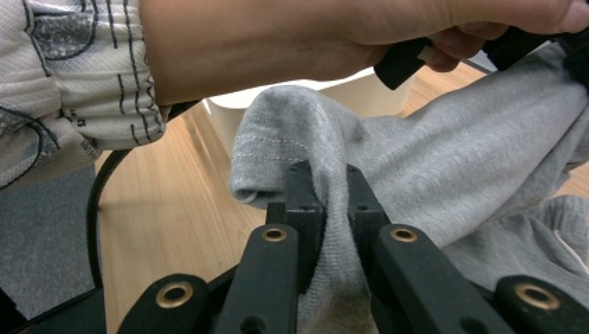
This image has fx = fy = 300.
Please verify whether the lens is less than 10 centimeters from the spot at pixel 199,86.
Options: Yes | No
No
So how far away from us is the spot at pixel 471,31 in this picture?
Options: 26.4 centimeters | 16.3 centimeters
16.3 centimeters
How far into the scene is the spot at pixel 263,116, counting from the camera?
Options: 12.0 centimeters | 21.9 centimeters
12.0 centimeters
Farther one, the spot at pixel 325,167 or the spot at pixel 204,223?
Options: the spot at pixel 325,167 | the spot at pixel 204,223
the spot at pixel 204,223
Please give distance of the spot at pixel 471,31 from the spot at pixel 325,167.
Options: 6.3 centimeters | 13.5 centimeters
13.5 centimeters
